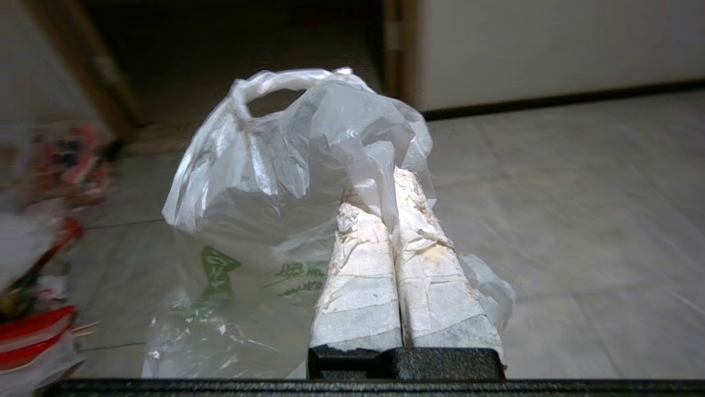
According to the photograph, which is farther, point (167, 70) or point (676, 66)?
point (167, 70)

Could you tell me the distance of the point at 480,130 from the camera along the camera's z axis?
4.336ft

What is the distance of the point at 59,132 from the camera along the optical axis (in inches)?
45.21

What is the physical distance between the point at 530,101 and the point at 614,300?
2.730 feet

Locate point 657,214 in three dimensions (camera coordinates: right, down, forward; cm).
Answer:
(85.1, 3.9, 98.4)

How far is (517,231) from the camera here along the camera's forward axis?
0.984m

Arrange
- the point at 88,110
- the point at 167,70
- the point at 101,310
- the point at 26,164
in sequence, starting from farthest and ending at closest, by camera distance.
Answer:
the point at 167,70
the point at 88,110
the point at 26,164
the point at 101,310

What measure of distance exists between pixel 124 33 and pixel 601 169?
2955 mm

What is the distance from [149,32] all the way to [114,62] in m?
1.380

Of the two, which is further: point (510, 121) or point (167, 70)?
point (167, 70)

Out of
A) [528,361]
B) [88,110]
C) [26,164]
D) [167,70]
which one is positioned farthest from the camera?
[167,70]

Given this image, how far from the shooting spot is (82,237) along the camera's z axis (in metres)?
1.112

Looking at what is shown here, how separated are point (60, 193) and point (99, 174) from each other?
0.411 feet

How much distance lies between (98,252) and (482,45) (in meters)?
1.385

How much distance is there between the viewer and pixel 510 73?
1.278 metres

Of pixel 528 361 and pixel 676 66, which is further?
pixel 676 66

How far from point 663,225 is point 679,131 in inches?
19.44

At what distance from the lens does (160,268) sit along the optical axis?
100.2 cm

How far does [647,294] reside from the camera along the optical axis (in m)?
0.825

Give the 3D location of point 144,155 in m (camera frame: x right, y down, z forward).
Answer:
(-0.831, -0.178, 1.405)

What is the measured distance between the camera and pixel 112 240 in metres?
1.094

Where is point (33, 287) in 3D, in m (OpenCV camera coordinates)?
(-0.818, 0.224, 0.907)

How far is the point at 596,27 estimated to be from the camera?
1.187 m
